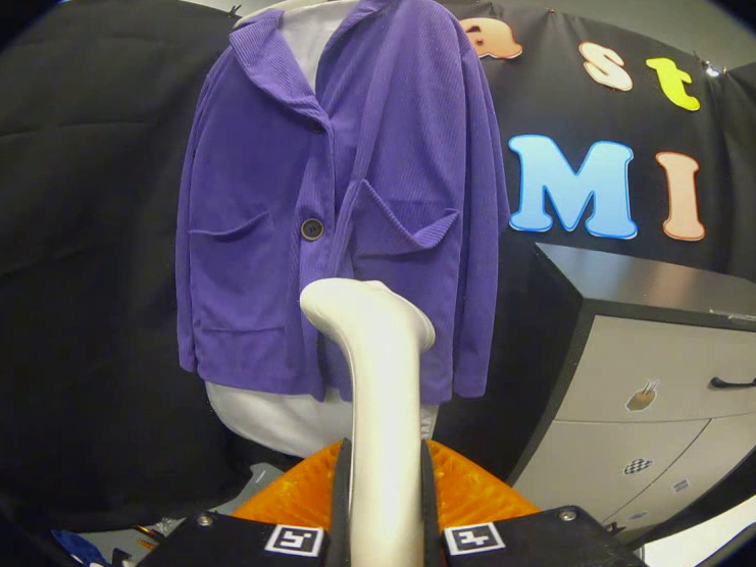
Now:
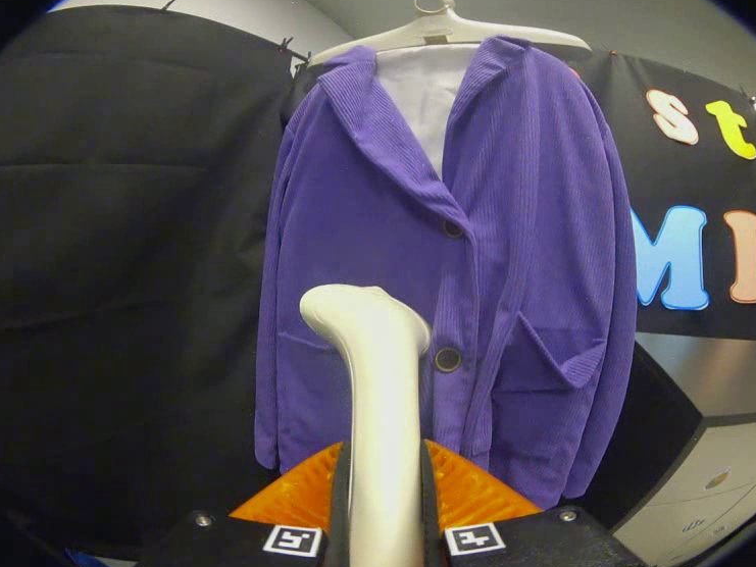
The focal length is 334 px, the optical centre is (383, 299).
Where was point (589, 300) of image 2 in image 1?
[438, 174]
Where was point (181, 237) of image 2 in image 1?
[127, 184]
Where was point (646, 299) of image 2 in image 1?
[569, 225]
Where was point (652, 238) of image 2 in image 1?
[575, 168]
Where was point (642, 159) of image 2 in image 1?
[567, 100]
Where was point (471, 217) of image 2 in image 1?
[333, 116]
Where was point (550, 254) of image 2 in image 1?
[400, 140]
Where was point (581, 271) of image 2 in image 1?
[429, 153]
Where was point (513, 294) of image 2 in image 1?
[360, 165]
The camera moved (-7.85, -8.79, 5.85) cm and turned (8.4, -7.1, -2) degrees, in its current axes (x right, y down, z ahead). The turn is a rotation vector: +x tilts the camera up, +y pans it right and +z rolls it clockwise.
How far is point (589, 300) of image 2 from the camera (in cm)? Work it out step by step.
Same point in image 1: (438, 174)
Lens distortion: too large to triangulate
Depth by eye ≈ 24.3 cm
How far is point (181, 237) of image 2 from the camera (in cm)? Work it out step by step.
Same point in image 1: (127, 184)
Lens distortion: too large to triangulate
Depth by eye ≈ 69.3 cm
